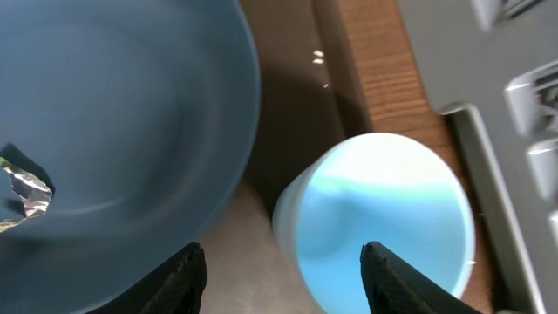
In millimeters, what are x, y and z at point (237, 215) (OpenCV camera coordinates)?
(-27, 35, 176)

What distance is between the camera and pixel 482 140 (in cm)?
19.3

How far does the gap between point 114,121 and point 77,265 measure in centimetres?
8.0

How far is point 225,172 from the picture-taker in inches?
5.39

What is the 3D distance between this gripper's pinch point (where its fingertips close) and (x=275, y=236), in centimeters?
8.4

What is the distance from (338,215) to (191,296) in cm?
11.2

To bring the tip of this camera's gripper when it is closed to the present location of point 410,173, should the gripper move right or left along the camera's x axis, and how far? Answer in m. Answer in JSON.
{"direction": "right", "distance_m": 0.060}

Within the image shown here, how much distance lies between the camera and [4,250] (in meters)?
0.134

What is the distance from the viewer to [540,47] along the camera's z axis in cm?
15.5

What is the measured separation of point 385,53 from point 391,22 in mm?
31

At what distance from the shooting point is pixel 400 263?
0.075 m

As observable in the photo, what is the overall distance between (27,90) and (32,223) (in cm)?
7.4

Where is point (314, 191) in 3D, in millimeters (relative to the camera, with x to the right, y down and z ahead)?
(21, 21, 180)

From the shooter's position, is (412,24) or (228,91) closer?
(228,91)

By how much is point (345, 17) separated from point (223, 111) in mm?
137

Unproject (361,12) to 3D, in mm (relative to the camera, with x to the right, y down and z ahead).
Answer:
(64, -117, 227)

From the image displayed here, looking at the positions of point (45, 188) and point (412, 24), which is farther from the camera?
point (412, 24)

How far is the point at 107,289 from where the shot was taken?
0.113 metres

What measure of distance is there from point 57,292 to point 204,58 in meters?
0.133

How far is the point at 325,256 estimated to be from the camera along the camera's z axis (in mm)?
172

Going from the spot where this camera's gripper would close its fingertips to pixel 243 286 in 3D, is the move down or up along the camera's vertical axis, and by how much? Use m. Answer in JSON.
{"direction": "down", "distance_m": 0.044}

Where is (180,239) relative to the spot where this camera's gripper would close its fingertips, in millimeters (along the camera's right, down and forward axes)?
(-43, 2, 29)

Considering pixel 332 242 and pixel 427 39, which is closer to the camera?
pixel 332 242

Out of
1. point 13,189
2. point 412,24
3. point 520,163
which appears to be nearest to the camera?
point 13,189

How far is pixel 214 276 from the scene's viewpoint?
0.167 metres

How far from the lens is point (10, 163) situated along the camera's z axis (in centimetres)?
14.8

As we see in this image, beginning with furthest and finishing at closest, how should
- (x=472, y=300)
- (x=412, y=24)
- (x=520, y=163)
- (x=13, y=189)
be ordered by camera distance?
(x=412, y=24) > (x=472, y=300) > (x=520, y=163) > (x=13, y=189)
